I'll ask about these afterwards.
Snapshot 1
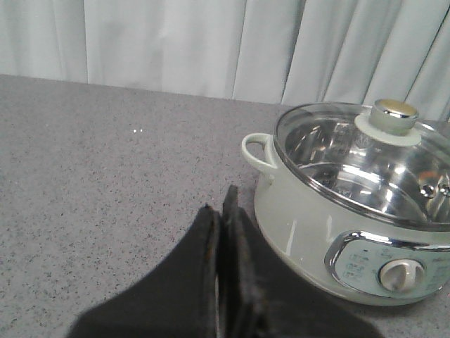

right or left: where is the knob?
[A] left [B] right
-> B
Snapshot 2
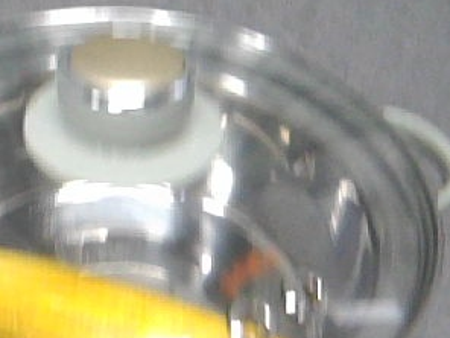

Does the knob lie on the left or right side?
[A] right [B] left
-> B
